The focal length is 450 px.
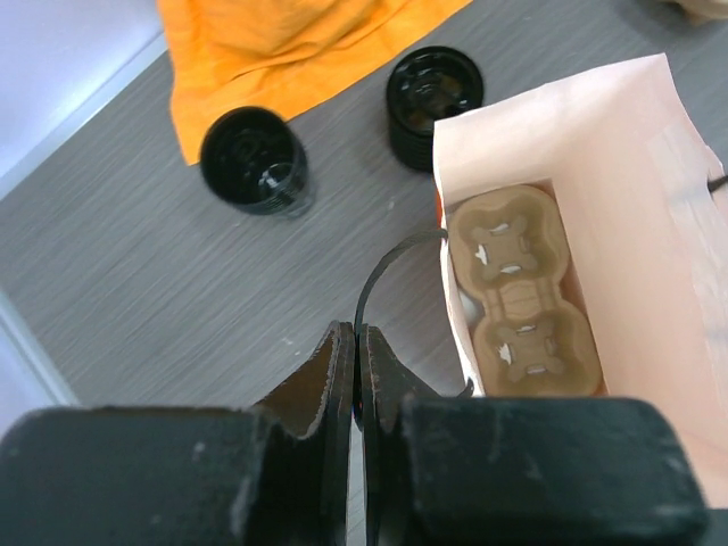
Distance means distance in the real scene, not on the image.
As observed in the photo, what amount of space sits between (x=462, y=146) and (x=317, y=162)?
279mm

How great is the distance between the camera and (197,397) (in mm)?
504

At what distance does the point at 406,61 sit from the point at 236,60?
0.211m

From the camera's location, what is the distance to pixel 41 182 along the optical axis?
1.798 ft

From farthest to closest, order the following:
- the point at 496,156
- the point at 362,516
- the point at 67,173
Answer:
1. the point at 67,173
2. the point at 362,516
3. the point at 496,156

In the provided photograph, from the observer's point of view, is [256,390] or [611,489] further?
[256,390]

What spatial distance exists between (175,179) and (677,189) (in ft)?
1.623

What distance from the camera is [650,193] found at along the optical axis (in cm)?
21.9

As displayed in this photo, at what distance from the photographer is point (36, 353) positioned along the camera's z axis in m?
0.533

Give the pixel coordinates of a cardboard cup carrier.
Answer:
(521,289)

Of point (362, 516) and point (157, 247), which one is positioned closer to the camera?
point (362, 516)

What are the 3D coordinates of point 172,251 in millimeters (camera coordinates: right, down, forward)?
(-225, -27, 520)

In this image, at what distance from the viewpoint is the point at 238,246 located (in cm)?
51.0

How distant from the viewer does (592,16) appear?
47.9cm

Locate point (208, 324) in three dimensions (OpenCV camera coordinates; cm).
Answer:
(-17.8, 5.6, 50.8)

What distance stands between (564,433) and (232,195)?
0.410m

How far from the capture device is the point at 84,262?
533 millimetres

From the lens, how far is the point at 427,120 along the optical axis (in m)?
0.416
